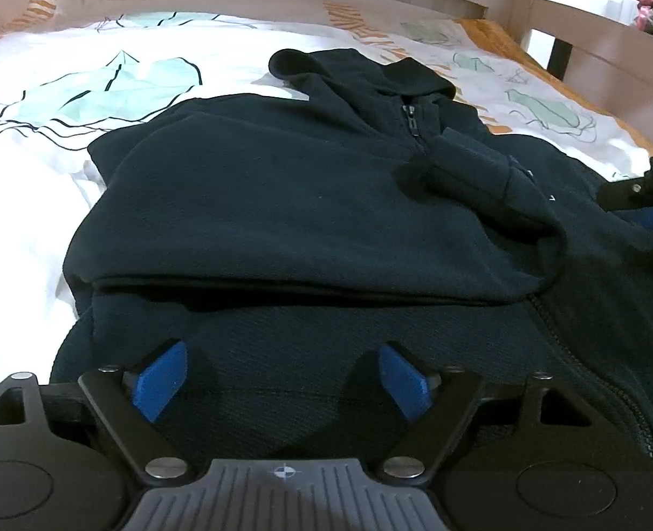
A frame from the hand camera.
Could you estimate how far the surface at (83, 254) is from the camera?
13.3cm, roughly.
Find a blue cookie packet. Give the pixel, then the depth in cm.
The camera can't see the blue cookie packet from here.
